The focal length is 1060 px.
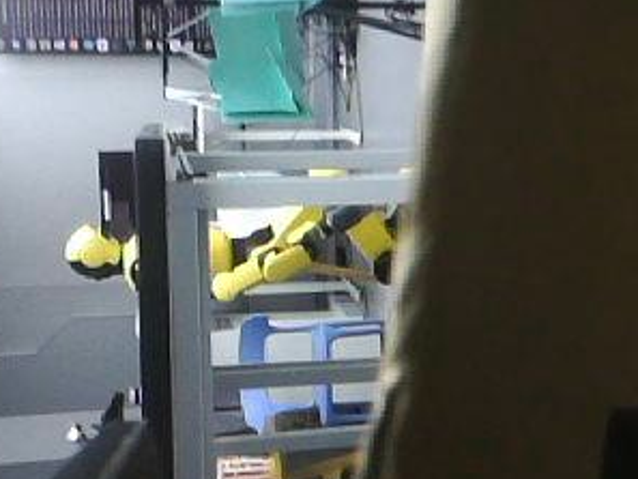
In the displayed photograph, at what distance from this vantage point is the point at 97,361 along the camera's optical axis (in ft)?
15.21

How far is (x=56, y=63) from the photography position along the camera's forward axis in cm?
441.9

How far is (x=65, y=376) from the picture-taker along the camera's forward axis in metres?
4.64

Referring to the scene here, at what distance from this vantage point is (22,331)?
180.88 inches

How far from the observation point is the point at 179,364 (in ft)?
5.11

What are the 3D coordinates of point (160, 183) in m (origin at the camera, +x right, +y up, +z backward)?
(-0.222, 0.079, -1.497)

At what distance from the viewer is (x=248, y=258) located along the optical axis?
3.18m

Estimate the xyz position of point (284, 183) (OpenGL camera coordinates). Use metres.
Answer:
(-0.052, 0.085, -1.615)

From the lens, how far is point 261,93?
3.19 meters

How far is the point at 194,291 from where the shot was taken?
154.8cm

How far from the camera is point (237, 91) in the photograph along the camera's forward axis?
3194mm

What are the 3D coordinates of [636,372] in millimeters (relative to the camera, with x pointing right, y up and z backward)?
(43, -18, -144)
